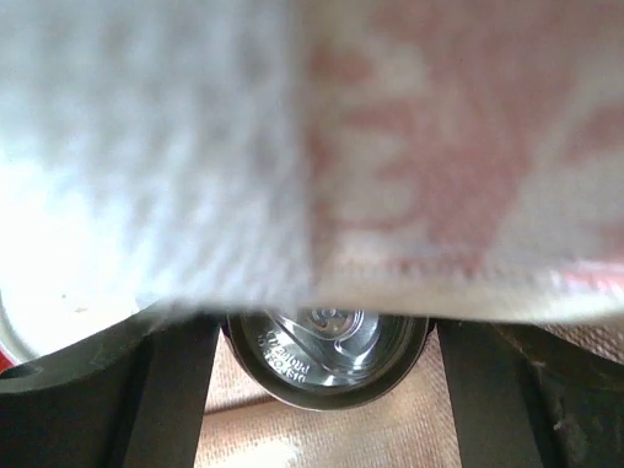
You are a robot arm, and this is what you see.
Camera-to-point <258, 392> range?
25.5 centimetres
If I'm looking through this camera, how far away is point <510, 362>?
8.3 centimetres
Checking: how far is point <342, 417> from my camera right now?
25.5 centimetres
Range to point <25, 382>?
6.8 centimetres
